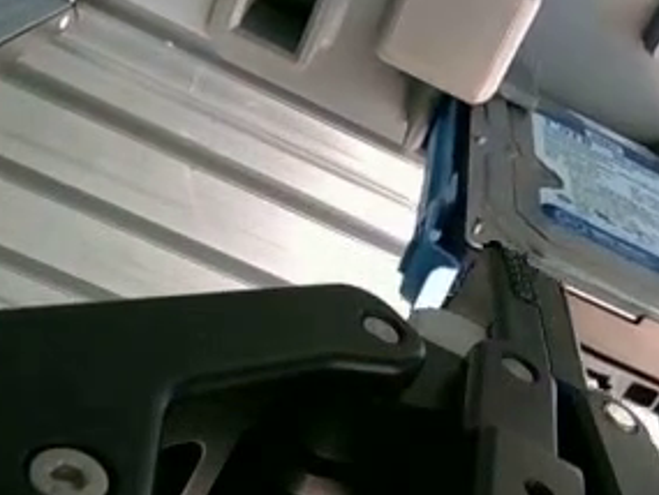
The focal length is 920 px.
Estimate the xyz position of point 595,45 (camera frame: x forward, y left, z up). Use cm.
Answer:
(32.4, -9.4, 7.1)

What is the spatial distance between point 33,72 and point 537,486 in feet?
1.054

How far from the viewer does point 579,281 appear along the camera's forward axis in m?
0.206

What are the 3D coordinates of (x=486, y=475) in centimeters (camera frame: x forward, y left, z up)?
(8.9, -1.6, -2.3)

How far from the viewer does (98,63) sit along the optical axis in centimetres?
36.5

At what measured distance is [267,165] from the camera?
37.1cm

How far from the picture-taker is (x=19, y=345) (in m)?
0.087

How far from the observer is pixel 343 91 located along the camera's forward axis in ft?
1.153

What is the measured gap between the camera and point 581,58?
32.7 centimetres

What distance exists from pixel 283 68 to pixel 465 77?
0.162 meters

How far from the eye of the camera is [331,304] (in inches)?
4.49

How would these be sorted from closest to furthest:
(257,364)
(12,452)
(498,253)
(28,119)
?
(12,452) → (257,364) → (498,253) → (28,119)

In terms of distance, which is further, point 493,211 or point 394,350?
point 493,211

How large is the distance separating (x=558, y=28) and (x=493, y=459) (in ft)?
0.855

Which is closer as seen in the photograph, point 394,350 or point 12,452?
point 12,452

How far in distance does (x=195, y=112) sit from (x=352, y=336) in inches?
10.63

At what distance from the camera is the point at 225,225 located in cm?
38.5

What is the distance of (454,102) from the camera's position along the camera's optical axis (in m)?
0.298

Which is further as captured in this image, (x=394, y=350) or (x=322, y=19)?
(x=322, y=19)

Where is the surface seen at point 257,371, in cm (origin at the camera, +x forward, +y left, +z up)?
(9.7, 0.7, -1.3)

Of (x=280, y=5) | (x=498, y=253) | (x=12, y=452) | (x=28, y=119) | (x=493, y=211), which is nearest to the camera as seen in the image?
(x=12, y=452)

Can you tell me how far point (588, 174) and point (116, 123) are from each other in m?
0.189
